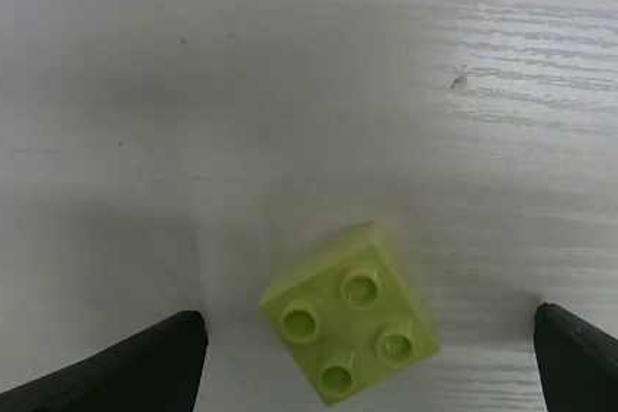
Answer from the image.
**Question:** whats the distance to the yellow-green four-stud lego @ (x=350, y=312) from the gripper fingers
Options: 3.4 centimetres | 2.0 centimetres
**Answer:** 2.0 centimetres

